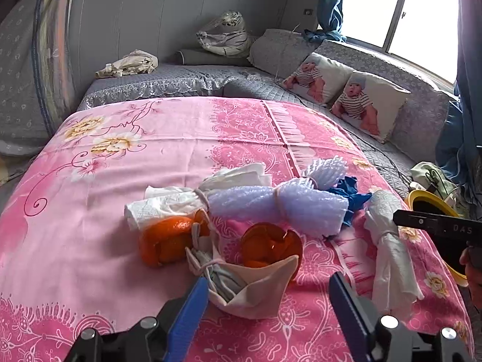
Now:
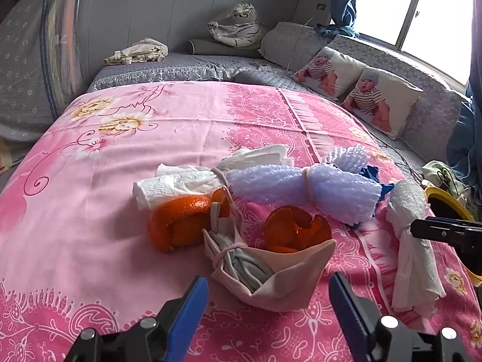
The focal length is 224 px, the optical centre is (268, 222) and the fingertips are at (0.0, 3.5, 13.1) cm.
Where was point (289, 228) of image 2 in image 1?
[264, 243]
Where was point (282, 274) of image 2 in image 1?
[252, 287]
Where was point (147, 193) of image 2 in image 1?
[136, 216]
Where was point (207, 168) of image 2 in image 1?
[190, 189]
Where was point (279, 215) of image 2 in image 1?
[254, 231]
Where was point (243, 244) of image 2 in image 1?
[220, 260]
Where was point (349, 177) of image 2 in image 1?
[316, 194]
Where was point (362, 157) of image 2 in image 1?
[339, 168]
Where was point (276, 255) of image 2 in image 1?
[248, 269]
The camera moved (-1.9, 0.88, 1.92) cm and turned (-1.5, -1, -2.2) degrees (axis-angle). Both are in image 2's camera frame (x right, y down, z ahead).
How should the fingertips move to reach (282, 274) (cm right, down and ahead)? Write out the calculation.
Match in image 1: (252, 287)
Lens distortion: small
With the camera's turn undone = (252, 287) rotated by (1.5, 1, 2.2) degrees = (254, 280)
Shift in x = 254 − 282 = -28 px
Pixels from centre = 254 − 268 = -14 px
Depth = (focal length × move right − pixels from centre × move ahead) ÷ shift = (224 × (-1.9) − (-14) × 1.92) ÷ (-28) = (-425.6 − (-26.88)) ÷ (-28) = -398.72 ÷ (-28) = 14.2 cm
Right of the camera = (x − centre x) × depth ÷ focal length = (282 − 268) × 14.2 ÷ 224 = 0.9 cm
Down from the camera = (y − centre y) × depth ÷ focal length = (274 − 222) × 14.2 ÷ 224 = 3.3 cm
Offset = (right, down, depth) − fingertips = (0.9, 3.3, 14.2) − (0.0, 3.5, 13.1) = (0.9, -0.2, 1.1) cm
Is that point where the fingertips would close? maybe
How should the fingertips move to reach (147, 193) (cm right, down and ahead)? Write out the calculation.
Match in image 1: (136, 216)
Lens distortion: too large to triangulate
Estimated depth ≈ 16.8 cm
Right of the camera ≈ -10.3 cm
Down from the camera ≈ -2.4 cm
Offset = (right, down, depth) − fingertips = (-10.3, -2.4, 16.8) − (0.0, 3.5, 13.1) = (-10.3, -5.9, 3.7) cm
Is that point where the fingertips would close? no
